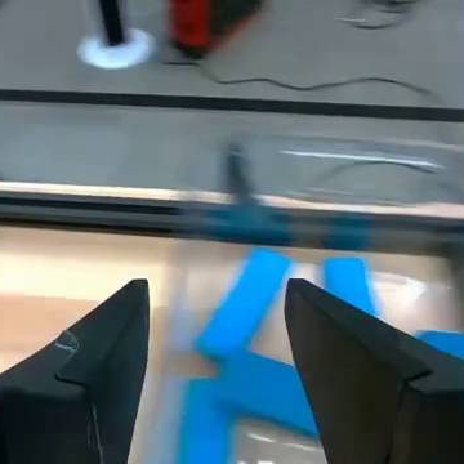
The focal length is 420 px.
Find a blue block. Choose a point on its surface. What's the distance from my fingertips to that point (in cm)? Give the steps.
Where the fingertips would meet: pixel (227, 300), depth ≈ 10.9 cm
Blue block: pixel (233, 324), depth ≈ 24.3 cm
Ahead = object depth − fingertip depth = 24.3 − 10.9 = 13.4 cm
Right of the fingertips ≈ 1.7 cm
Down from the fingertips ≈ 3.7 cm
Straight-line distance = √(ahead² + right² + down²) = √(13.4² + 1.7² + 3.7²) = 14.0 cm
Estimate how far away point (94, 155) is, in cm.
150.9
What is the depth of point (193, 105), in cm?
162.6
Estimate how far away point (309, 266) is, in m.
0.275
